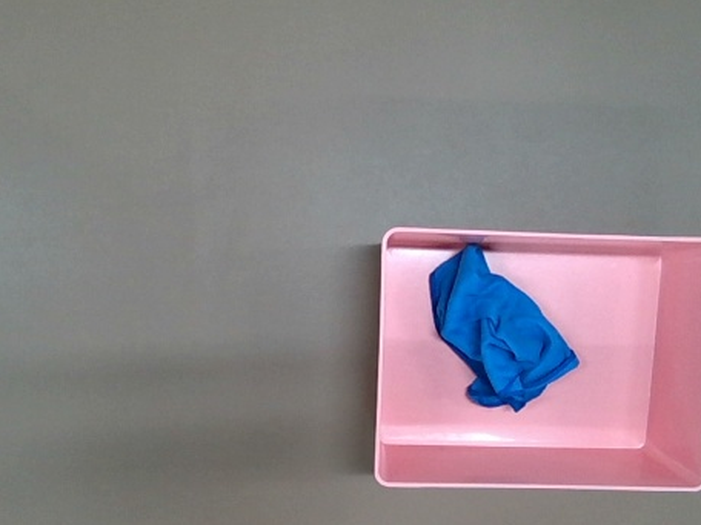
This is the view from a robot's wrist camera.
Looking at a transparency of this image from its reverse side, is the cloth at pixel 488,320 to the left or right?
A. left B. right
A

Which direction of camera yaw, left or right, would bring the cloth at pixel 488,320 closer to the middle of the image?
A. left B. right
B

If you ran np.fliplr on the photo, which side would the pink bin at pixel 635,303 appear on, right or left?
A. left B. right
A

